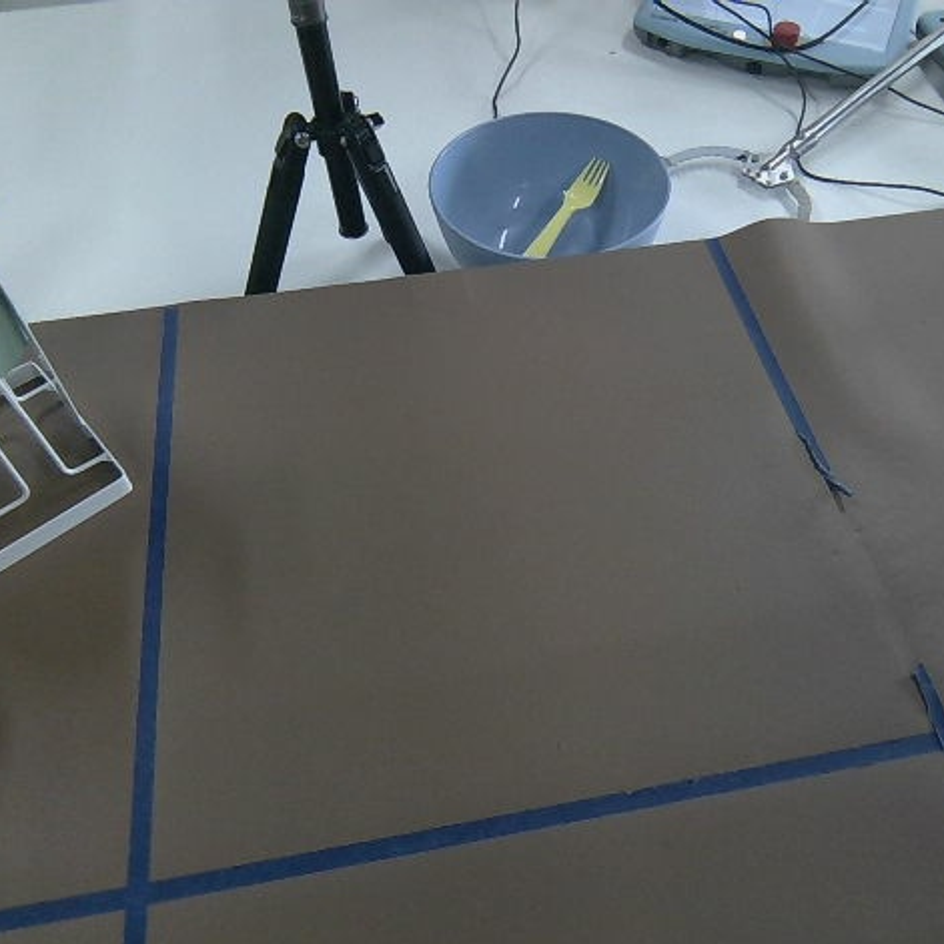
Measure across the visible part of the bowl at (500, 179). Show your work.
Physical size ≈ 19.3 cm
Opposite edges: (432, 198), (667, 170)
Size in the image = √((667 − 432)² + (198 − 170)²) = 237 px
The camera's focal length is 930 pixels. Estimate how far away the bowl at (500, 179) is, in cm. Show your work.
Distance from the camera = focal length × physical size ÷ size in the image = 930 × 19.3 ÷ 237 = 75.7 cm
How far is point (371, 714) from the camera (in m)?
0.48
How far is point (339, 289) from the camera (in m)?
0.66
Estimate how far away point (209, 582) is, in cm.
52.5
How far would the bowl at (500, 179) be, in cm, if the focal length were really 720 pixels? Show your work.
Distance from the camera = focal length × physical size ÷ size in the image = 720 × 19.3 ÷ 237 = 58.6 cm
